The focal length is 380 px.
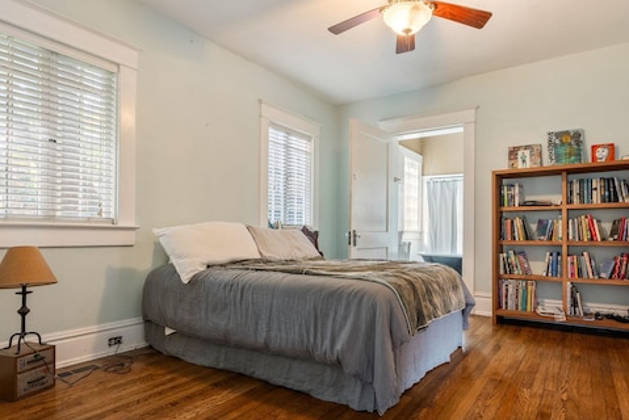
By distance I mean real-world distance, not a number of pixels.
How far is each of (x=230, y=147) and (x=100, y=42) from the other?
1.30 meters

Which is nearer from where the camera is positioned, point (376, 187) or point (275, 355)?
point (275, 355)

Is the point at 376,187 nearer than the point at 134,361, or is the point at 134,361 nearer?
the point at 134,361

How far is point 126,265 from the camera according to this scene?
292 cm

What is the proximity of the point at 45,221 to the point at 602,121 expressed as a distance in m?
4.68

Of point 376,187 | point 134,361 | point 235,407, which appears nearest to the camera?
point 235,407

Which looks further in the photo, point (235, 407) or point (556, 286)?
point (556, 286)

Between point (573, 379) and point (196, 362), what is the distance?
2.40 meters

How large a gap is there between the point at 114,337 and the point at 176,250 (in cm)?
79

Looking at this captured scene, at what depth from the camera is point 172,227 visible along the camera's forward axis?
2.94 metres

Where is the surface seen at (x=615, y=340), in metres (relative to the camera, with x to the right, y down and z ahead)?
(2.56, 1.11, 3.10)

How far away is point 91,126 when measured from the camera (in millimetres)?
2796

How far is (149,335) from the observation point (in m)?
2.95

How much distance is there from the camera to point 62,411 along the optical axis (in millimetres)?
1889

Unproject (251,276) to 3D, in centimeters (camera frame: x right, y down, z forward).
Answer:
(-38, 41, 237)

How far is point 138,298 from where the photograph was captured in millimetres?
2971

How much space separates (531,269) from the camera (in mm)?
3766

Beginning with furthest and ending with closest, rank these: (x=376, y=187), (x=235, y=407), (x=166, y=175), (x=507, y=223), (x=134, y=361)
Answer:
(x=376, y=187) → (x=507, y=223) → (x=166, y=175) → (x=134, y=361) → (x=235, y=407)

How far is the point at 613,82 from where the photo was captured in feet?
11.6

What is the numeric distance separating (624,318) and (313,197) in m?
3.34

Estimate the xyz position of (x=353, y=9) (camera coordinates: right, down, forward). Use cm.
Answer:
(31, -156, 305)

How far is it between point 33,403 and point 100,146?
5.53 feet

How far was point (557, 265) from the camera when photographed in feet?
11.6
